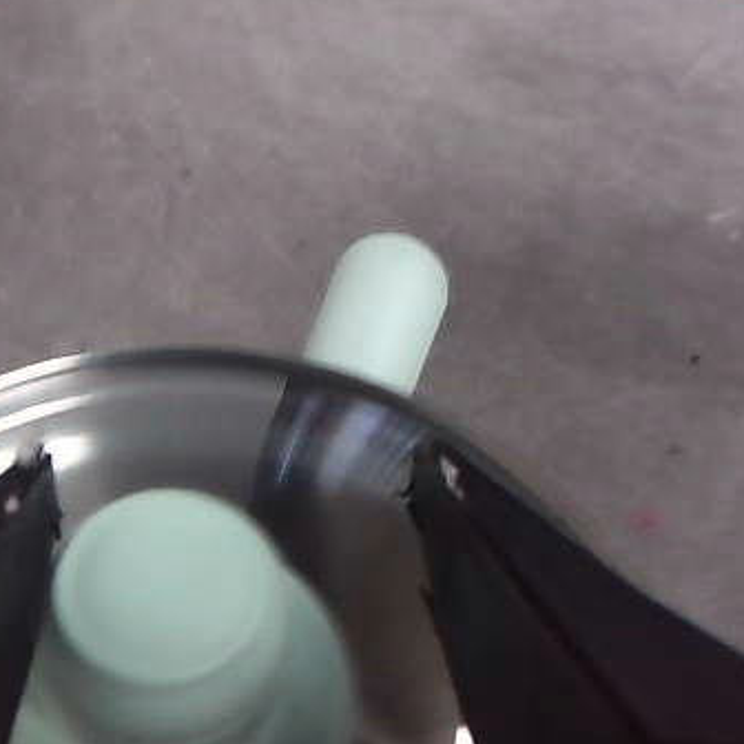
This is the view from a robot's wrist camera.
1. How far is the knob at (180,612) from where the picture was taken, in inches? No need to be exact.
Approximately 5 inches
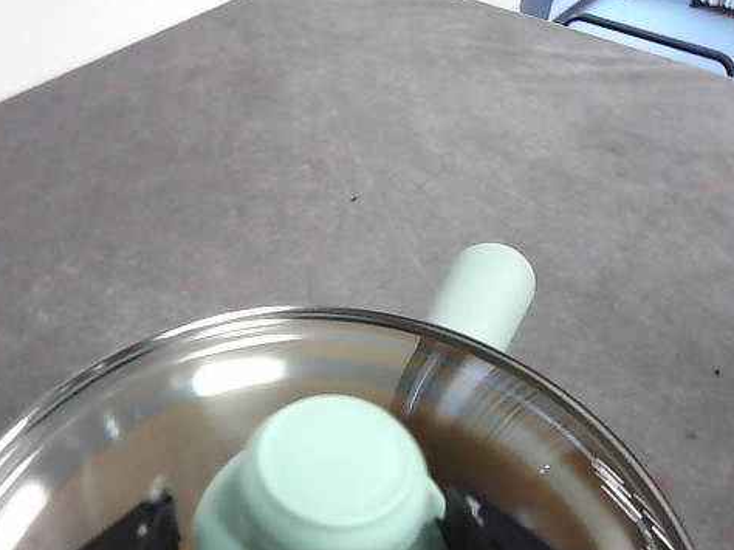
2. How far is the mint knob at (325,512) from where the picture was taken, in inches? No need to be exact.
Approximately 4 inches
